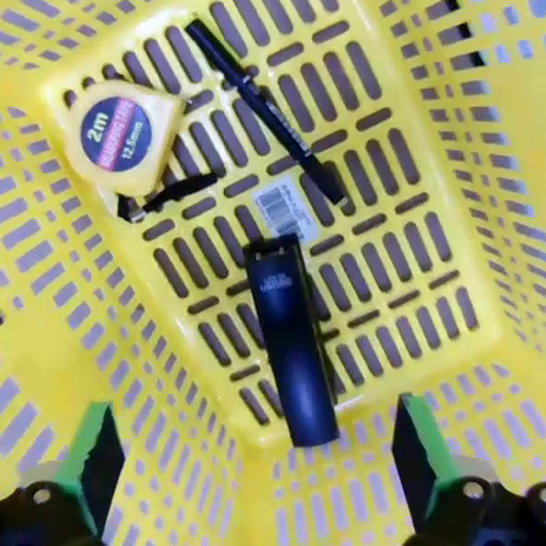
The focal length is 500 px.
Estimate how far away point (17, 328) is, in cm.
18.5
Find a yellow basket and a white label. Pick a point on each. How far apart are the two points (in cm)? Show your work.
Yellow basket: pixel (484, 65), depth ≈ 17.6 cm
White label: pixel (285, 212), depth ≈ 28.2 cm
Offset in the image plane ≈ 9.1 cm
Depth offset = 28.2 - 17.6 = 10.6 cm
Straight-line distance = sqrt(offset in the image plane^2 + depth offset^2) = sqrt(9.1^2 + 10.6^2) = 14.0 cm
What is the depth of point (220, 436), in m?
0.304
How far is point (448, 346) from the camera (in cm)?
31.0
